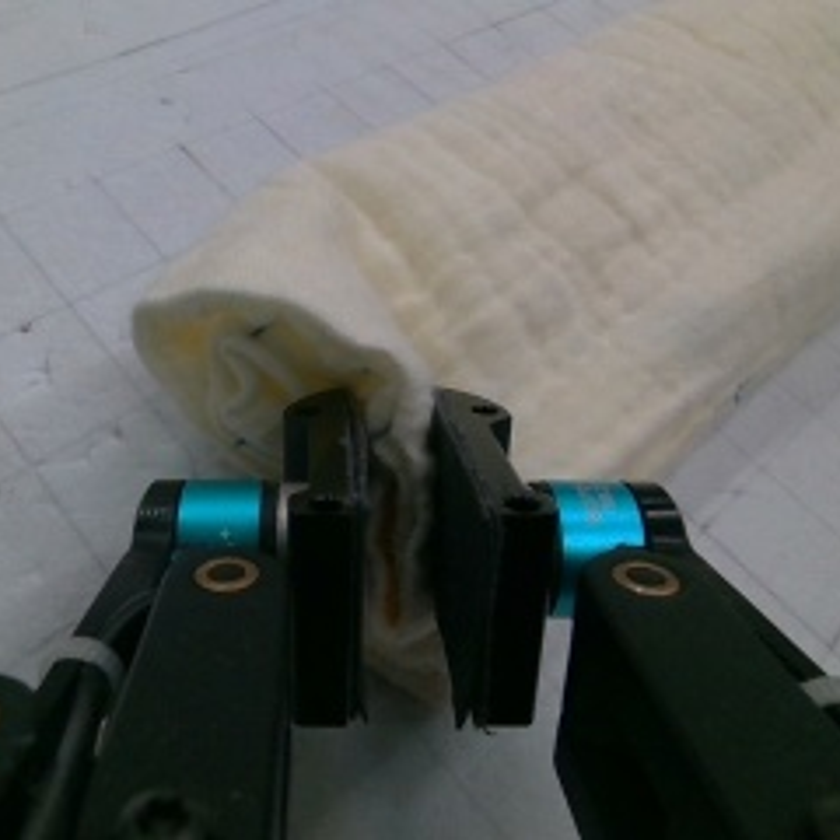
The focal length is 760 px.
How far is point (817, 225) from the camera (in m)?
0.155
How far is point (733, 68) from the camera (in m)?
0.175
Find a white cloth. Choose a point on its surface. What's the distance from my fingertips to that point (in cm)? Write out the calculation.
Where the fingertips would meet: pixel (380, 470), depth ≈ 11.4 cm
White cloth: pixel (575, 253), depth ≈ 13.1 cm
Ahead = object depth − fingertip depth = 13.1 − 11.4 = 1.7 cm
Right of the fingertips ≈ 3.5 cm
Down from the fingertips ≈ -3.6 cm
Total distance = √(ahead² + right² + down²) = √(1.7² + 3.5² + (-3.6)²) = 5.3 cm
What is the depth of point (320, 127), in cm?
16.8
